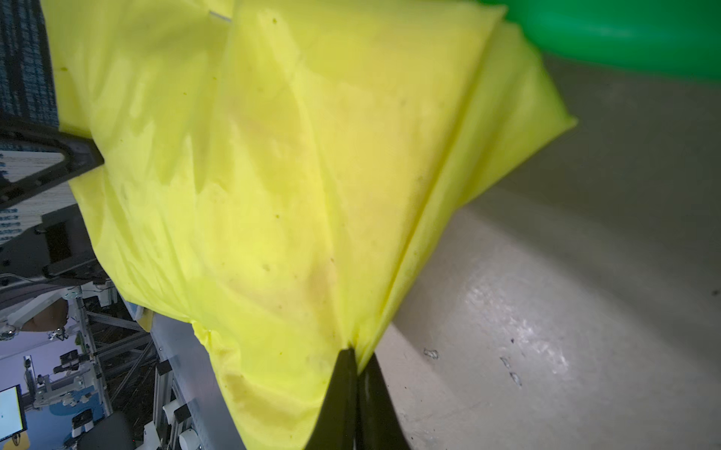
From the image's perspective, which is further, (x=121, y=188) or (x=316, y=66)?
(x=121, y=188)

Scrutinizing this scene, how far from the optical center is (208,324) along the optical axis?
14.5 cm

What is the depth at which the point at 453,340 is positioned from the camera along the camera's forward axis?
0.561ft

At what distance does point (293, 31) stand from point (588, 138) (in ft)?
0.43

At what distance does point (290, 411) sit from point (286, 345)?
41mm

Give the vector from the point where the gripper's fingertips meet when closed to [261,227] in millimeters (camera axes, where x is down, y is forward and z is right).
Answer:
(-49, 4, -38)

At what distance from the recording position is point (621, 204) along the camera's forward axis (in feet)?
0.37

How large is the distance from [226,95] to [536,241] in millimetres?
158

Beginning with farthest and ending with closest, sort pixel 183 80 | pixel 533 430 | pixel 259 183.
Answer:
pixel 533 430, pixel 183 80, pixel 259 183

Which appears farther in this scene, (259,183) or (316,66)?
(259,183)

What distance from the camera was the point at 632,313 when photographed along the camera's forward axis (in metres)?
0.12

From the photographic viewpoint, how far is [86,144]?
0.15 m

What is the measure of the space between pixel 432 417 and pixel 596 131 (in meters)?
0.20

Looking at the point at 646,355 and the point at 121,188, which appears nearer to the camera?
the point at 646,355

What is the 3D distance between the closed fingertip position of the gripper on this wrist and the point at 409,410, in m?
0.15

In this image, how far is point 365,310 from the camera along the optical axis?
0.294ft

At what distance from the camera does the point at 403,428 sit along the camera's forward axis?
8.17 inches

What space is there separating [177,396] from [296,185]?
83.5 centimetres

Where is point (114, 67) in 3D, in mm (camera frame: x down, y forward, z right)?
(-77, 134, -128)

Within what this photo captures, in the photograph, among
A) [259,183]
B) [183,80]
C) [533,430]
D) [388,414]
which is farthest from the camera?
[533,430]

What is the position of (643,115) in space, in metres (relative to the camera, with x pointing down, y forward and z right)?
(-0.041, 0.104, 0.118)

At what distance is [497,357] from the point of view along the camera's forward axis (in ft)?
0.51

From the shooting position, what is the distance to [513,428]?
154 millimetres

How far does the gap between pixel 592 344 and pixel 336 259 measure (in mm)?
136

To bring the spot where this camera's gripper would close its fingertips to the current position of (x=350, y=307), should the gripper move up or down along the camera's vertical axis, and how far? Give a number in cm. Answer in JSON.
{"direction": "up", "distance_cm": 2.2}

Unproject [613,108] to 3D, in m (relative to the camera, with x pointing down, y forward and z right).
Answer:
(-0.046, 0.109, 0.111)

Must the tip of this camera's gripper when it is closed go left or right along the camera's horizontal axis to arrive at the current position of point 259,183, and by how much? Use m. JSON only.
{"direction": "left", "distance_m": 0.037}
